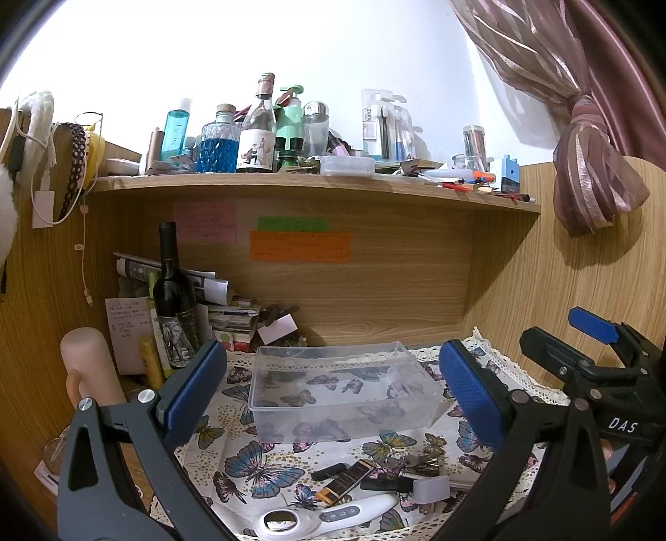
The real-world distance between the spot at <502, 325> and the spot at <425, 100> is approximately 56 cm.
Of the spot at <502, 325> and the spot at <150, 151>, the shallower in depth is the spot at <150, 151>.
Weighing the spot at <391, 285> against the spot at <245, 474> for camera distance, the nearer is the spot at <245, 474>.
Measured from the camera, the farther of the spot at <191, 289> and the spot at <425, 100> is the spot at <425, 100>.
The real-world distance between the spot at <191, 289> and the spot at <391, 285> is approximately 41 cm.
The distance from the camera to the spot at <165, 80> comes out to 40 cm.
